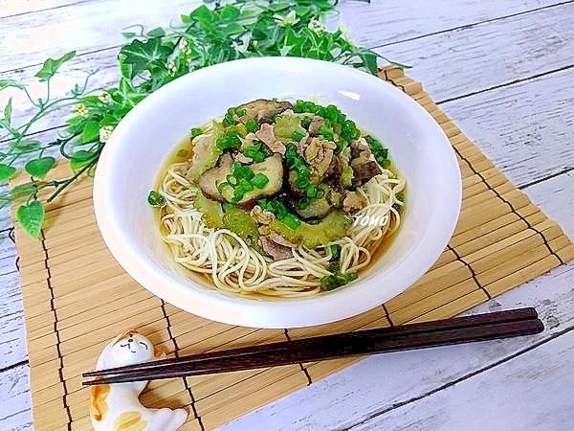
I want to know how far the bowl rim located at (262, 307) is from the spot at pixel (93, 296). I need it in mm. A rough figure will do.
119 millimetres
What's the range from the camera to the dark wooden chopstick located at (335, 347) in mm? A rough figure will do.
484 millimetres
Between the cat-shaped chopstick rest located at (126, 395) and the spot at pixel (10, 73), which is nearer the lens?
the cat-shaped chopstick rest located at (126, 395)
From this vantage point, how far off is the spot at pixel (426, 356) in mm? A rough figure will do.
501 millimetres
For this image, determine the depth of the bowl rim located at (262, 307). I need it in mm. A rough figure will do.
455 millimetres
